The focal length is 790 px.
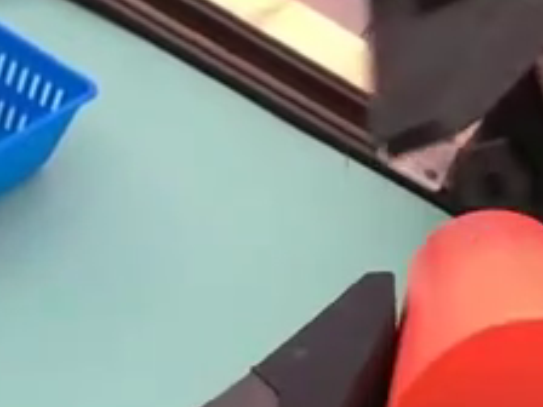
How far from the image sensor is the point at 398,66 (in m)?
0.143

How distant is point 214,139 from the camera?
51.9 centimetres

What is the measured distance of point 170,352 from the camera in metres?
0.399

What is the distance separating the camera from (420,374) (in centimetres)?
8.2

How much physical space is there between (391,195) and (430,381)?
1.511 feet

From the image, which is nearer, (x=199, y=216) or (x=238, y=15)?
(x=199, y=216)

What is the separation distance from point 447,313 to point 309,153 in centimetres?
45.0

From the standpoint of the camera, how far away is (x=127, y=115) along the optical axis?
51.1cm

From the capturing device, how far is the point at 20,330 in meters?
0.384

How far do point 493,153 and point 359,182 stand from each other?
0.343 m

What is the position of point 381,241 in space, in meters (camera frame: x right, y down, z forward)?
(0.071, 0.024, 0.499)

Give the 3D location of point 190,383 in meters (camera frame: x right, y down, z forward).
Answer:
(-0.036, 0.085, 0.388)

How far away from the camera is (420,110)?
0.127m

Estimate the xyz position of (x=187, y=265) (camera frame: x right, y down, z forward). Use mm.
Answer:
(-42, 33, 441)

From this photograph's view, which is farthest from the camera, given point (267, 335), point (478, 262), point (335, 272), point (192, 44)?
point (192, 44)

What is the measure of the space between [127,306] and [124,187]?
8.3cm

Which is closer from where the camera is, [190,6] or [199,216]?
[199,216]

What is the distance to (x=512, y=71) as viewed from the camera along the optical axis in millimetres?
135

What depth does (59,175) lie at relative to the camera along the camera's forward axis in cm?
45.9

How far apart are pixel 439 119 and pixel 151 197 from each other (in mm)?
357

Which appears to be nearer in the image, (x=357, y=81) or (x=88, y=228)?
(x=88, y=228)

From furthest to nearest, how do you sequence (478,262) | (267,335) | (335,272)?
(335,272) > (267,335) > (478,262)

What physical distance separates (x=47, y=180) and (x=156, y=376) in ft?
0.435
